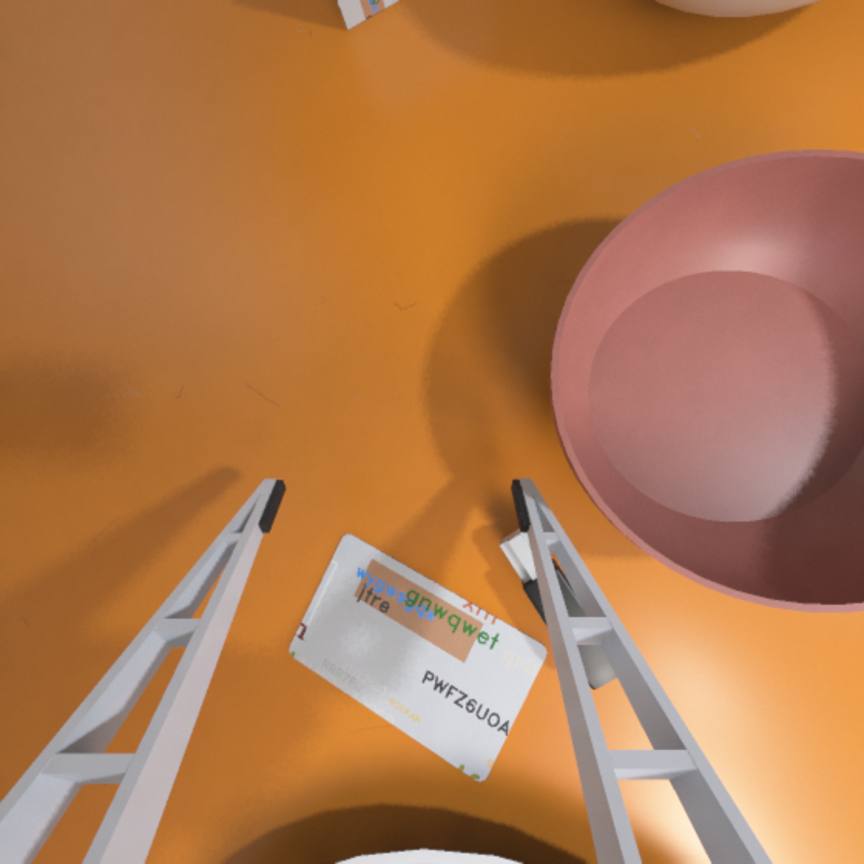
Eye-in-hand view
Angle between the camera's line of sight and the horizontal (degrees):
79
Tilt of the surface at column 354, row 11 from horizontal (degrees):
90
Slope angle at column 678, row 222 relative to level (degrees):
69
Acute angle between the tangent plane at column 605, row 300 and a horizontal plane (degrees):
49
